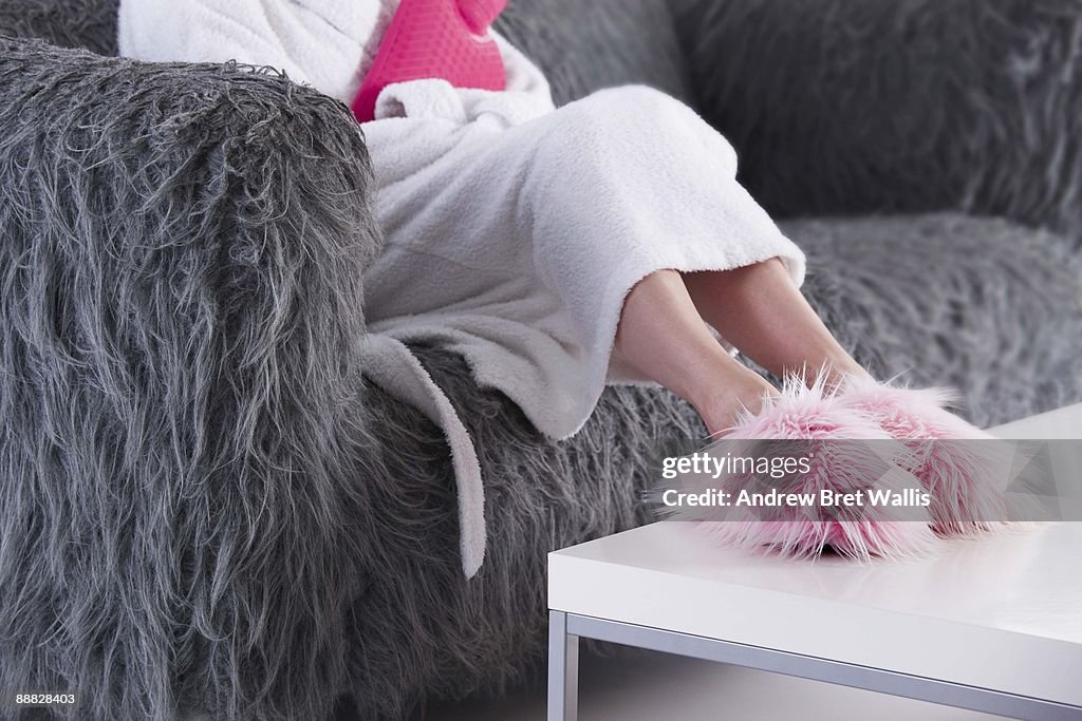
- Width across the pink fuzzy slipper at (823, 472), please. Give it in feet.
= 0.5
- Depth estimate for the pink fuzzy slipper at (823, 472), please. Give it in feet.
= 6.0
